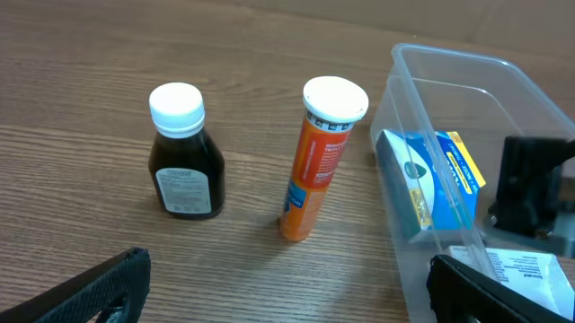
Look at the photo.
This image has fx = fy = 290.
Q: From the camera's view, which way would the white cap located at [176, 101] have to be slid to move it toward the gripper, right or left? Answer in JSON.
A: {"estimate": "right"}
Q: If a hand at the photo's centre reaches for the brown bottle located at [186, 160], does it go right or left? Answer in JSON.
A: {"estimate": "left"}
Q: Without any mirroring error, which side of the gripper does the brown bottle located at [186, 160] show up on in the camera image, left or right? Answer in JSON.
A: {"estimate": "left"}
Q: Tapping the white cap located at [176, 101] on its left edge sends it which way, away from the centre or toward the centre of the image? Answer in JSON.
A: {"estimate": "toward the centre"}
